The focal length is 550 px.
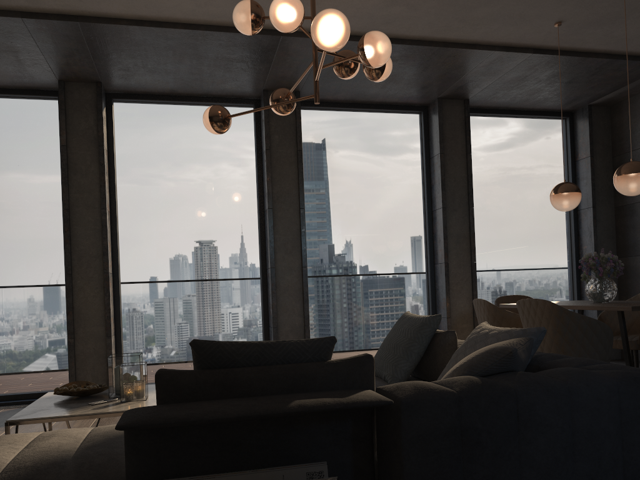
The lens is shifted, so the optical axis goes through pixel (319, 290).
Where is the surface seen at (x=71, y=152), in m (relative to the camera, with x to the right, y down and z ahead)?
(-2.33, -1.29, 5.17)

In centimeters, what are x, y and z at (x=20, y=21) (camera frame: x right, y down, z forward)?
(-220, -197, 405)

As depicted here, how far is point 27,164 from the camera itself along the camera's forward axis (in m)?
5.33

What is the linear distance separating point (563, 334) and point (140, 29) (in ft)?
12.4

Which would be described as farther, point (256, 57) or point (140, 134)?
point (140, 134)

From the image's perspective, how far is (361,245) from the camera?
20.0ft

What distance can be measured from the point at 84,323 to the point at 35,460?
346cm

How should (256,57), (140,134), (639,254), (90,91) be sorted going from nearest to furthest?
1. (256,57)
2. (90,91)
3. (140,134)
4. (639,254)

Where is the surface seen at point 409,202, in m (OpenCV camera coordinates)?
(1.01, -1.00, 6.24)

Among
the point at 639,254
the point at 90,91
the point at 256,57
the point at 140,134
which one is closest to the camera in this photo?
the point at 256,57

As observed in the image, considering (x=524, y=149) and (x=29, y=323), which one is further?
(x=524, y=149)

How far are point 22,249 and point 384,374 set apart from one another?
3922 millimetres

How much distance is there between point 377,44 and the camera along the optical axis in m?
2.96

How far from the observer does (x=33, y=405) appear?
10.9ft

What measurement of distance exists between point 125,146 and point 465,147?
11.8 ft

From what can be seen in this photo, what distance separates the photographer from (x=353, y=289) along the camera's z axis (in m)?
6.07

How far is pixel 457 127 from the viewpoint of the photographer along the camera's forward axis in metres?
6.10

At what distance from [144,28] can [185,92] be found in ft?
4.38

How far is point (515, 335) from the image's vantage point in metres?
2.56

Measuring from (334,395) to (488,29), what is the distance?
3.94 m

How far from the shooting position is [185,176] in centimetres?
567

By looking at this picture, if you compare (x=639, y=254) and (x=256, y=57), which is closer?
(x=256, y=57)

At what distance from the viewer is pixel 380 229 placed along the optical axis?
616 cm
